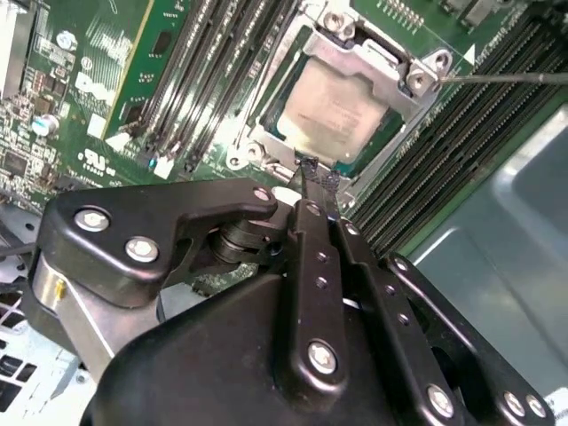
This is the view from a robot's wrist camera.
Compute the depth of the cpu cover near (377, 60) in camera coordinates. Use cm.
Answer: 15.3 cm
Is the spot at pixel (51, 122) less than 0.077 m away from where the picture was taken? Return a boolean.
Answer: False
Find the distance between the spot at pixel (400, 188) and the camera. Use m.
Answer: 0.189 m
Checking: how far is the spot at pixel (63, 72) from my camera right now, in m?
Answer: 0.166 m
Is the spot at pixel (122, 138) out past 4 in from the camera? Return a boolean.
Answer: True
